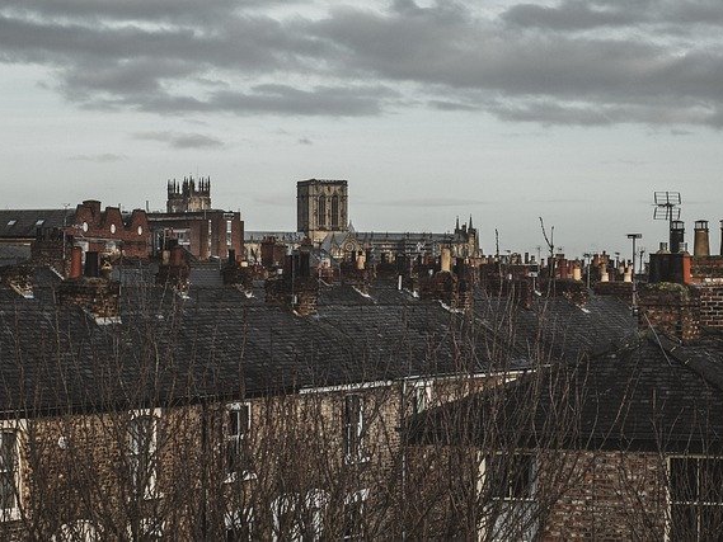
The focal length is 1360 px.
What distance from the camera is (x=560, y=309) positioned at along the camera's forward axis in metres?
41.2

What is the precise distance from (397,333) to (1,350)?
10850 mm

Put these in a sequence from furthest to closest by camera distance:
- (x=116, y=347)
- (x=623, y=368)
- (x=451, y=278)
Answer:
(x=451, y=278)
(x=623, y=368)
(x=116, y=347)

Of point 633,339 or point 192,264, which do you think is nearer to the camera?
point 633,339

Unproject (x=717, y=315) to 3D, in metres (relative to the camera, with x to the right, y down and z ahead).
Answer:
(6.05, 0.76, 23.03)

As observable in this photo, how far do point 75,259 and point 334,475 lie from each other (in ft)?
54.3

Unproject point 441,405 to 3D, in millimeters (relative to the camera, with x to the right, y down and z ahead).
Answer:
(947, 1594, 16032)

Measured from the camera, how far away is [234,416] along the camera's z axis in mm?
24983

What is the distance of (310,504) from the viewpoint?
11742mm

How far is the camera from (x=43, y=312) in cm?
2572

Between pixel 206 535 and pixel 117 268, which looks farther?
pixel 117 268

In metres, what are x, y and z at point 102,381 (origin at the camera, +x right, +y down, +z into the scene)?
(-2.73, 1.16, 14.27)

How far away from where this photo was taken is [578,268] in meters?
56.0

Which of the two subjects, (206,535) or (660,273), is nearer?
(206,535)

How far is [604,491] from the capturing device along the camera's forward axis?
1730cm

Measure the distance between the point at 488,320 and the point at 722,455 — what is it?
1826cm

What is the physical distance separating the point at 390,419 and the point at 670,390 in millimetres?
8682

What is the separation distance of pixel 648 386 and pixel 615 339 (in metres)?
19.6

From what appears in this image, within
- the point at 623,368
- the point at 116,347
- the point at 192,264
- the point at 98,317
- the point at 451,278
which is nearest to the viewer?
the point at 116,347

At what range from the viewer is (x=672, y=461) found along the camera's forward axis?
1725 centimetres

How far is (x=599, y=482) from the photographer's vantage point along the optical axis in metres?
17.3

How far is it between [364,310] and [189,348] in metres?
7.87

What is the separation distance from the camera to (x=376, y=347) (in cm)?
2956
